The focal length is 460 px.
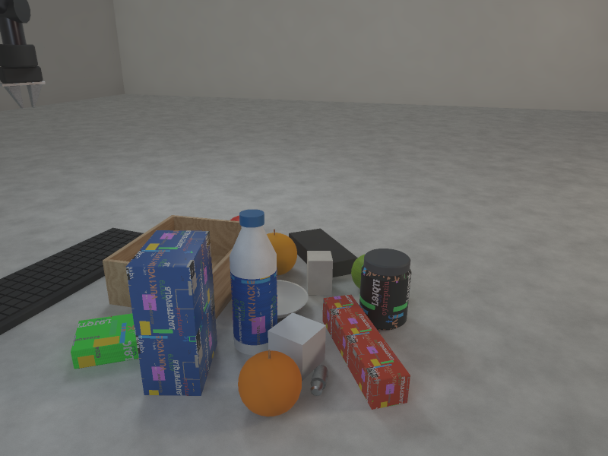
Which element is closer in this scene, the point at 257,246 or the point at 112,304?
the point at 257,246

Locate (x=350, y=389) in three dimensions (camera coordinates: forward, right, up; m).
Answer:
(0.538, 0.054, -0.187)

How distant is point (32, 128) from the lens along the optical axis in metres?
2.244

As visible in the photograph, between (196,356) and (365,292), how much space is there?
0.821 ft

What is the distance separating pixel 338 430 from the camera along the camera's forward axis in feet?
1.574

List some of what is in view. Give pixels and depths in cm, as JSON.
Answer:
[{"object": "block", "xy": [319, 273], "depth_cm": 72.8}, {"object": "cube", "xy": [299, 341], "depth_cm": 53.9}, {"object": "box", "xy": [174, 311], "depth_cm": 48.5}, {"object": "jar", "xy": [385, 287], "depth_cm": 62.2}]

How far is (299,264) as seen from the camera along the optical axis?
0.850m

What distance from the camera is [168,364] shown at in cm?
50.9

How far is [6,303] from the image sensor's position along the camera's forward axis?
67.7 cm

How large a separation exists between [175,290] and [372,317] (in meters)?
0.289

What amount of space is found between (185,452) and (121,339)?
189 millimetres

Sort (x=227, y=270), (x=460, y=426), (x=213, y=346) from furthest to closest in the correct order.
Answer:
(x=227, y=270)
(x=213, y=346)
(x=460, y=426)

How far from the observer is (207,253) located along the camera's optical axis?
551mm

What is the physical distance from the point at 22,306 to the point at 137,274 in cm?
31.8

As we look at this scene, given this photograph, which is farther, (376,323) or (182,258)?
(376,323)

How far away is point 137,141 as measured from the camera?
1.943m

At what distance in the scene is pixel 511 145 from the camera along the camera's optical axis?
1.940 metres

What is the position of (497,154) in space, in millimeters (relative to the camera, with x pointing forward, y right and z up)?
(1766, 737, 279)
